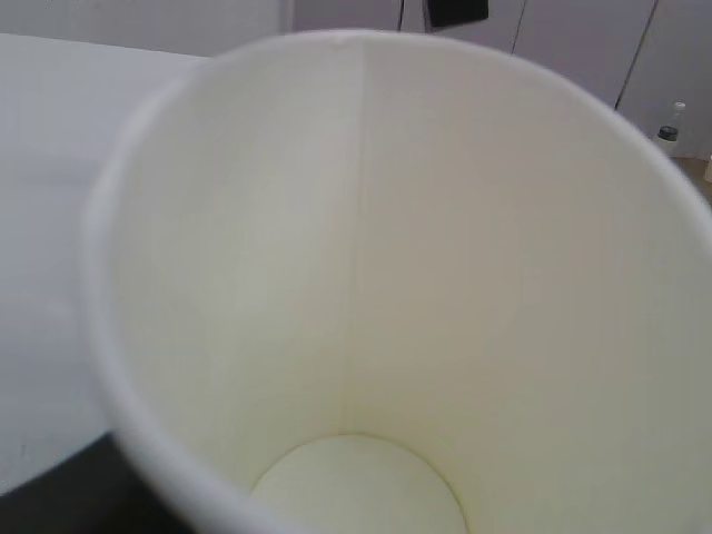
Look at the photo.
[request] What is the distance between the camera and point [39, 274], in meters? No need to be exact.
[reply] ~0.25 meters
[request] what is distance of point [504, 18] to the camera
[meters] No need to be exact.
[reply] ~1.06 meters
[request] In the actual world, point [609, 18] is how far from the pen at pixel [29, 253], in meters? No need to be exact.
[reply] I can't answer that: there isn't a pen in the photo.
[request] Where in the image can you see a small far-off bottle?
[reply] [668, 131]
